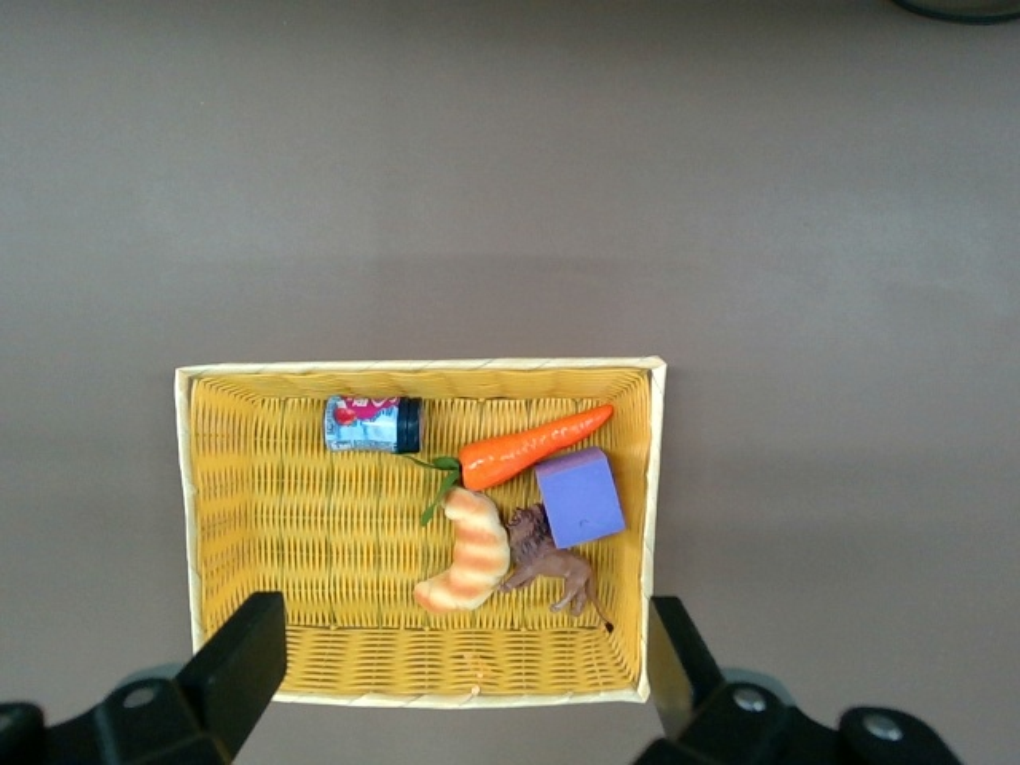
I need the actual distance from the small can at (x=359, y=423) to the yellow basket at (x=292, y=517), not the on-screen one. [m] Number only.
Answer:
0.130
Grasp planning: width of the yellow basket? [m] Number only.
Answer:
0.382
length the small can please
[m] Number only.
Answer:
0.080
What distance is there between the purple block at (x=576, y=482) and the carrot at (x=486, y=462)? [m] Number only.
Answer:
0.077
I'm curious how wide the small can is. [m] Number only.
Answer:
0.042
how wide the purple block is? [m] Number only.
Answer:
0.057
